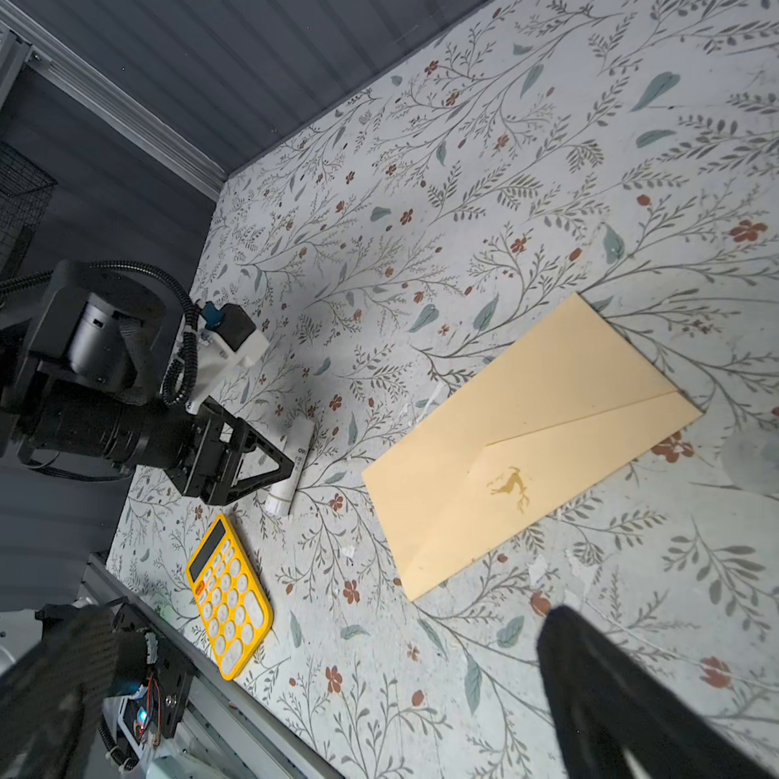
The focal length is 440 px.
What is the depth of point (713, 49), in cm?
29.9
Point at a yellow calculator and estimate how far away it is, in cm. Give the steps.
Location: (228, 598)
Opposite edges: (209, 528), (250, 659)
Span in the image = √((250 − 209)² + (659 − 528)²) = 137 px
Real span ≈ 14.2 cm
Depth = focal length × real span / span in the image = 440 × 14.2 / 137 = 45.6 cm
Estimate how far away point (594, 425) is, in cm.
27.7
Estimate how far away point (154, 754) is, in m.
0.48
